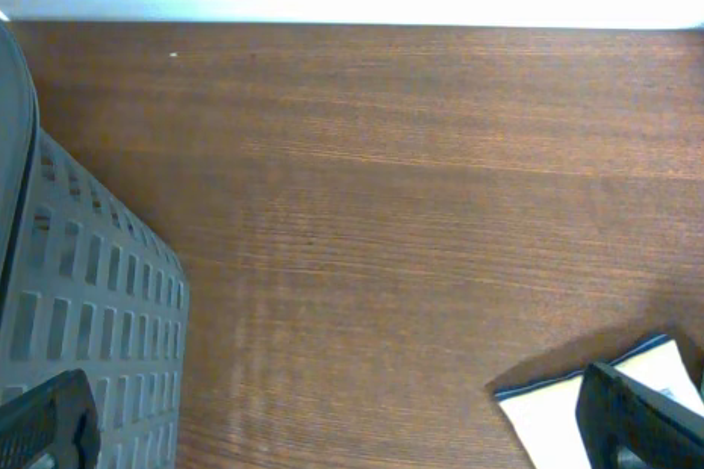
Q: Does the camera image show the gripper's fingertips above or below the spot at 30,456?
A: above
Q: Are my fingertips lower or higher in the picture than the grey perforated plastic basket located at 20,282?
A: lower
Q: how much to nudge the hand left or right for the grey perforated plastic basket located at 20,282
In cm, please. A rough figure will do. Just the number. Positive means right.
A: -12
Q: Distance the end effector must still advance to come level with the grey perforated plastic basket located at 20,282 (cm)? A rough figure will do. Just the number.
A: 9
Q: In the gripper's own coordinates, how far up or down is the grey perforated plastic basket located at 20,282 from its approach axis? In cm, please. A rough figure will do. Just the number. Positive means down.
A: 3
